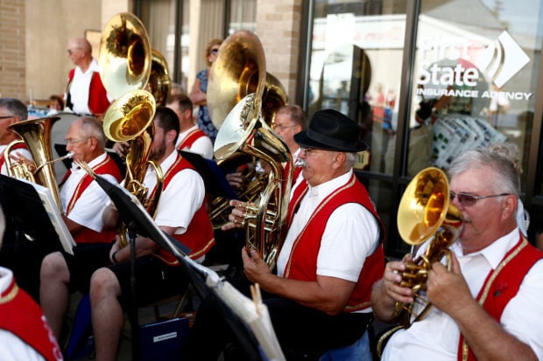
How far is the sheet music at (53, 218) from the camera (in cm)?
284.0
